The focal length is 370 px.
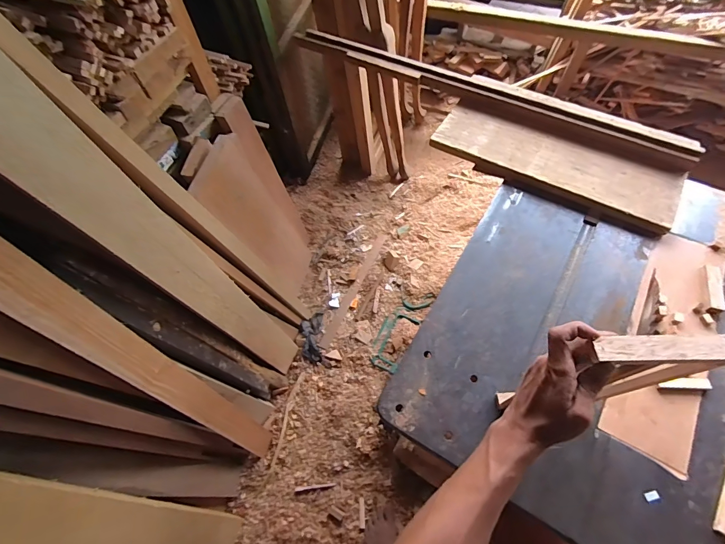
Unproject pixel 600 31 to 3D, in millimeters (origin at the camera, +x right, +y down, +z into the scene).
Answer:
(1039, -1048, 1625)

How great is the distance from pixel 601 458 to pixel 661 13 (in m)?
1.953

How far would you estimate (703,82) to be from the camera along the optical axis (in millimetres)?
1668

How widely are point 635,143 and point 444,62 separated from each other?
1485 millimetres

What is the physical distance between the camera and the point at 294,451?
1.232 meters

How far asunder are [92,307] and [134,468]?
0.503m

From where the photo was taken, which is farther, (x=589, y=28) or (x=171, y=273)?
(x=589, y=28)

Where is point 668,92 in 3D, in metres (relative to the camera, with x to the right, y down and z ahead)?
(1.426, -0.838, 1.739)

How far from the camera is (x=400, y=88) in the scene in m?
2.021

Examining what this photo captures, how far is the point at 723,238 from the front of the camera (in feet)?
2.474

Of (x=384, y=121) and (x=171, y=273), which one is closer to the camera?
(x=171, y=273)

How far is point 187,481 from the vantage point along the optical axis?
1.021 m

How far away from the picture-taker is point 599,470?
57.9cm

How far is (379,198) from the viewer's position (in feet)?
5.953

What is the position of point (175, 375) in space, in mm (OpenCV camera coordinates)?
(-411, 229, 821)

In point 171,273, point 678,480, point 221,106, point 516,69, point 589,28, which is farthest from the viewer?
point 516,69

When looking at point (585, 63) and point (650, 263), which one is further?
point (585, 63)

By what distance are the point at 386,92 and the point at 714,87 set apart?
149.2 cm

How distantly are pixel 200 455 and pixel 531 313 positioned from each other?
94.6 centimetres

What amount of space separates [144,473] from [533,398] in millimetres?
964

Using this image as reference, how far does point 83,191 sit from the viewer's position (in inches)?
20.87

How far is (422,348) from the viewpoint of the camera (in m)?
0.681

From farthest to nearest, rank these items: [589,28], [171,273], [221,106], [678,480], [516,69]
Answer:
[516,69], [589,28], [221,106], [171,273], [678,480]
